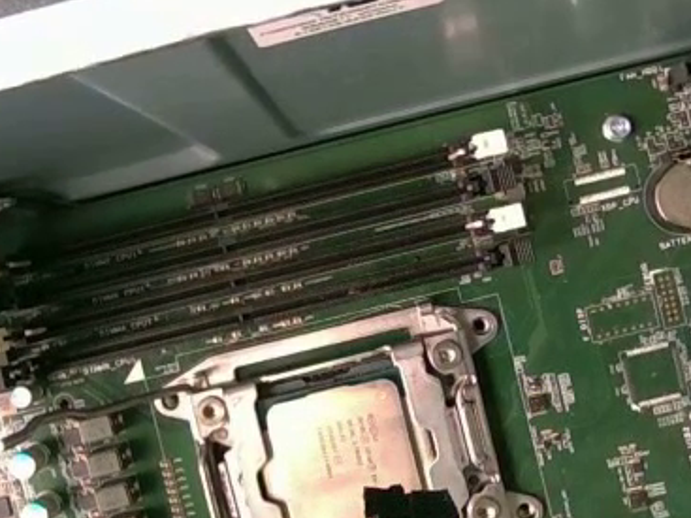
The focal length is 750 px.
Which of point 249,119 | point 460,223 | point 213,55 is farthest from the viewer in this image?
point 460,223

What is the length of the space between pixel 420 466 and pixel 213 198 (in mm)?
98

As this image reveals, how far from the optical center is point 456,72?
177mm

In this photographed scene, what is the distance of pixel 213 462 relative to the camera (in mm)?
219

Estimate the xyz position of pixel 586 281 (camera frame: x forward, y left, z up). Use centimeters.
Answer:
(21.6, -7.0, -0.6)

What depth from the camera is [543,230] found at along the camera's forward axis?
21.6 centimetres

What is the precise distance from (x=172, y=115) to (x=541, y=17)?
0.249ft

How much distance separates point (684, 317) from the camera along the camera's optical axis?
0.704ft

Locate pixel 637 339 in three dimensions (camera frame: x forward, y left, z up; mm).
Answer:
(216, -85, -24)

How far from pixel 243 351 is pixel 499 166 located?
91mm

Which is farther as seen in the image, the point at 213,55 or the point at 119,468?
the point at 119,468

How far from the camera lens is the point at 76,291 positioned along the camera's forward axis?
0.223 metres

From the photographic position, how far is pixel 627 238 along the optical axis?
0.215 m

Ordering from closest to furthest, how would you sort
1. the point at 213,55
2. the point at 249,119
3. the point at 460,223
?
the point at 213,55, the point at 249,119, the point at 460,223

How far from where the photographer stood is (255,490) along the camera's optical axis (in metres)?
0.215

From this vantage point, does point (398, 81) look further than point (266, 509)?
No

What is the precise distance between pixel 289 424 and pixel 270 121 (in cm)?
8.8

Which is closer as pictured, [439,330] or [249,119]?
[249,119]

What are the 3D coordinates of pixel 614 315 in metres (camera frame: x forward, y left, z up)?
(0.216, -0.079, -0.016)

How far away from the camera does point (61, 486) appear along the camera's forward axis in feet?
0.741

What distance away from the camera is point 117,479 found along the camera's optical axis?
0.222 meters

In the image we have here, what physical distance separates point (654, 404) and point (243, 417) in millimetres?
119
